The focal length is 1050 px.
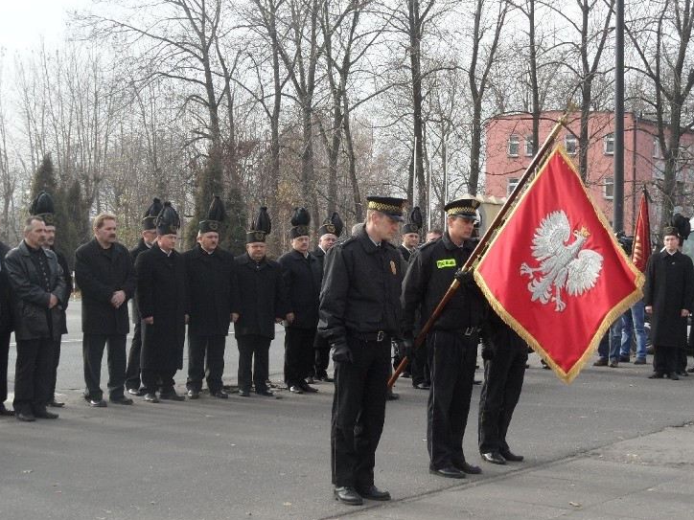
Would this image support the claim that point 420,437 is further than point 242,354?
No

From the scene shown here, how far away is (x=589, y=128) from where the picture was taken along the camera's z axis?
3711 centimetres

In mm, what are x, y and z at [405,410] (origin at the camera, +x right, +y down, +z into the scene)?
(658, 1680, 11756)

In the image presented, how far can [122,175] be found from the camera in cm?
5958

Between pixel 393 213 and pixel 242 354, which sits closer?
pixel 393 213

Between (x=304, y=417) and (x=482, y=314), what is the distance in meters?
3.44

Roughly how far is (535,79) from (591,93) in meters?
2.22

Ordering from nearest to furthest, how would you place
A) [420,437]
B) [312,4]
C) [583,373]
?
1. [420,437]
2. [583,373]
3. [312,4]

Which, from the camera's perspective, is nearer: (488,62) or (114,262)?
(114,262)

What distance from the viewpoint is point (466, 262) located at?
8.25 meters

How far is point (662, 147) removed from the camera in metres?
39.3

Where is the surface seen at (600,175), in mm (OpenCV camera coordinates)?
(10396, -3459, 43028)

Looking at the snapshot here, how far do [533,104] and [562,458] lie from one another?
2700cm

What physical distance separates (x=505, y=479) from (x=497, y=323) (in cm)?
135

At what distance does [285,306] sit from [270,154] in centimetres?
2060

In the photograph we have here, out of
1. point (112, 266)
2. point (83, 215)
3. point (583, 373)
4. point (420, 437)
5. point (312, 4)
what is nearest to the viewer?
point (420, 437)

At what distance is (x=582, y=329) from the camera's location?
8.22m

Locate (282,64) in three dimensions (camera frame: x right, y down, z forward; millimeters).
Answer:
(-2169, -6556, 35324)

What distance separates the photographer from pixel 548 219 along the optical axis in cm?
838

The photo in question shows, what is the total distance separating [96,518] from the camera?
6.80 meters

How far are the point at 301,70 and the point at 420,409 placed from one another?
24464mm

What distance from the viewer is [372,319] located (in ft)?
24.2

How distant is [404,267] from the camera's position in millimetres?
11219
